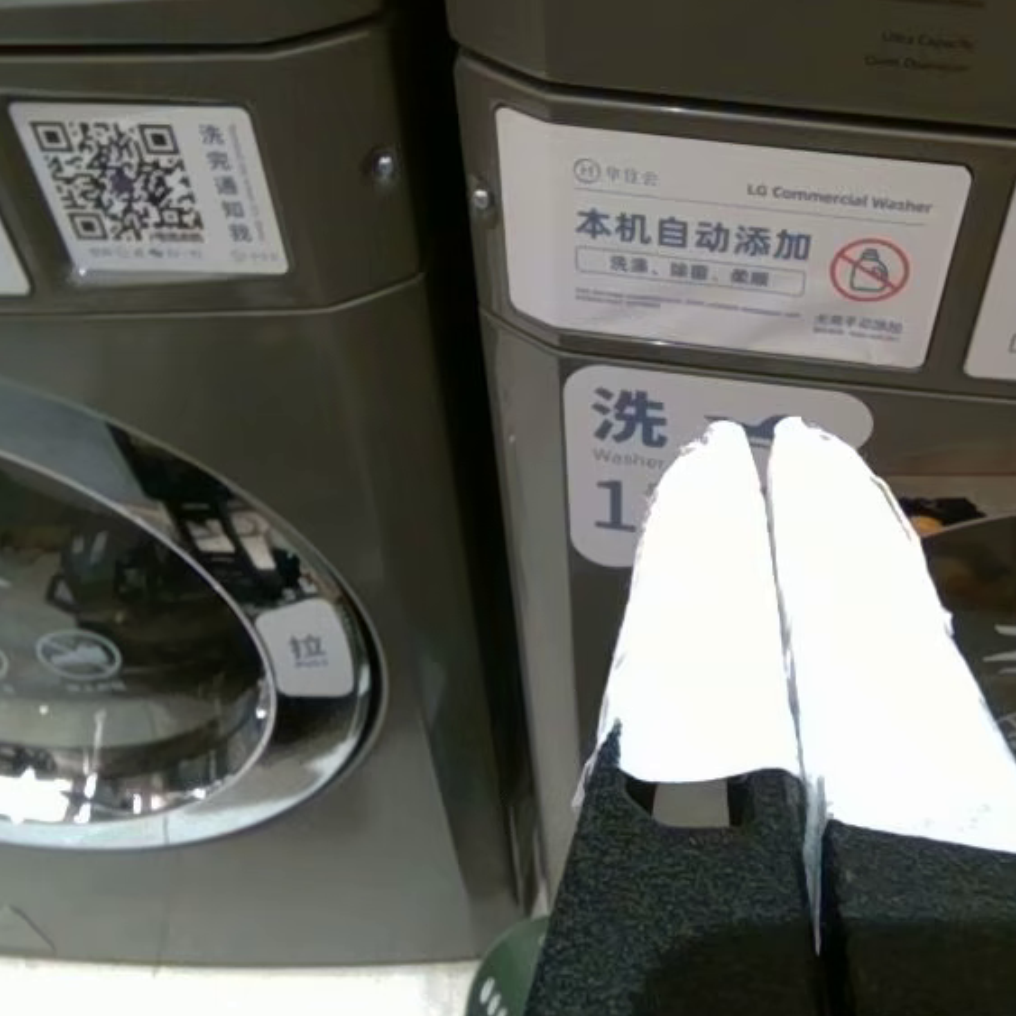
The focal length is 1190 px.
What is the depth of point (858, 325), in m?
0.521
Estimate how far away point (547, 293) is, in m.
0.535
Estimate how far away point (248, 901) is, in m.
1.075
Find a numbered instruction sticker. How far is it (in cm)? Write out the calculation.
Location: (711, 244)
Opposite edges: (505, 215), (944, 271)
Size in pixels = √((944 - 505)² + (271 - 215)²) = 443 px
True size ≈ 18.8 cm
Depth = focal length · true size / size in pixels = 1190 · 18.8 / 443 = 50.5 cm
